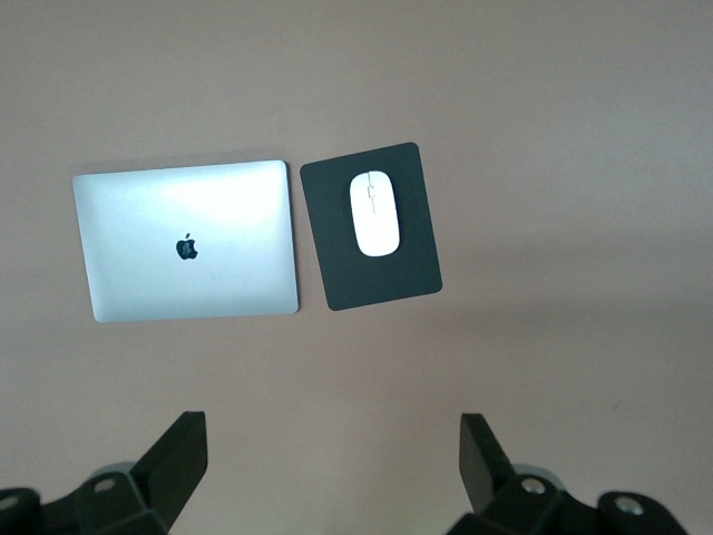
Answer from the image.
### Wiping the photo from its right edge toward its left edge, which gets reached sooner, the mouse or the laptop?
the mouse

### Suppose the mouse is pushed on its right side, camera view. Does it slide toward the laptop?
yes

### If a gripper can open just wide enough to grasp the mouse, can it open wide enough to grasp the laptop?
no

